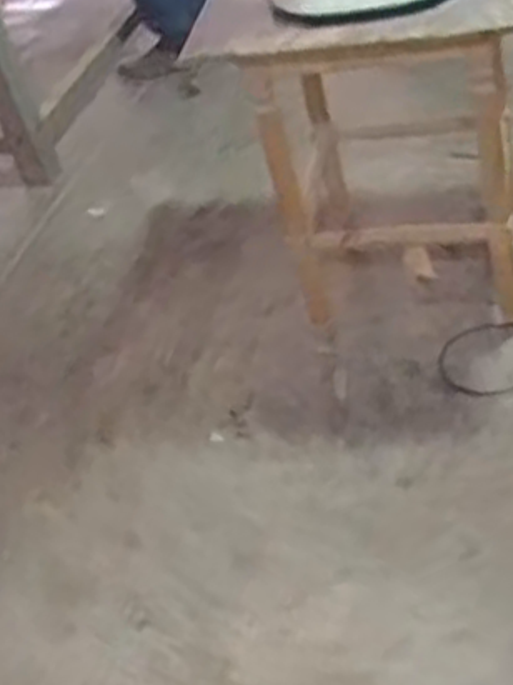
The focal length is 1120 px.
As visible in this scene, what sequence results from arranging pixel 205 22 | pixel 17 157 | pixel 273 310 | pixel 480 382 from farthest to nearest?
pixel 17 157, pixel 273 310, pixel 480 382, pixel 205 22

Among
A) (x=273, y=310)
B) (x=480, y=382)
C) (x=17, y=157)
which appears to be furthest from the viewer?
(x=17, y=157)

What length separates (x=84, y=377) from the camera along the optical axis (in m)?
2.139

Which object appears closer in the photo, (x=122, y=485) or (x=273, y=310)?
(x=122, y=485)

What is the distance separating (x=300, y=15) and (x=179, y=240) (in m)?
0.755

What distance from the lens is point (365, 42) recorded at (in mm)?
1560

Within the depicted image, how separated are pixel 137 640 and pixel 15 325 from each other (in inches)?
27.50

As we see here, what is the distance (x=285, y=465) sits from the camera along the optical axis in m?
1.905

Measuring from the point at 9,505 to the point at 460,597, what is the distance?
0.765m

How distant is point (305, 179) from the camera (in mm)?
2235

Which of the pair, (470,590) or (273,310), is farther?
(273,310)

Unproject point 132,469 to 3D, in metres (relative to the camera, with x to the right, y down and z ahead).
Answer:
(-0.208, 0.209, 1.944)

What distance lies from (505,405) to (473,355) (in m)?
0.100

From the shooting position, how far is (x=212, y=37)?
159.2cm

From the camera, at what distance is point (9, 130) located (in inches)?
96.49

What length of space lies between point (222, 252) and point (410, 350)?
533 millimetres

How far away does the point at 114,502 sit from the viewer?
189.7cm

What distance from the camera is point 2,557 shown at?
73.09 inches

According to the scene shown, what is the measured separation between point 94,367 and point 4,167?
0.606 metres

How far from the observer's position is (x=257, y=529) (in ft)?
5.976

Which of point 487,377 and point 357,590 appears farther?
point 487,377

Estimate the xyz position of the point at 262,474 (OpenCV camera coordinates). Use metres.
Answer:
(0.011, 0.214, 1.904)

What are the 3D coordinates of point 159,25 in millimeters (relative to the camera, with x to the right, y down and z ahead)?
(-241, -772, 2668)
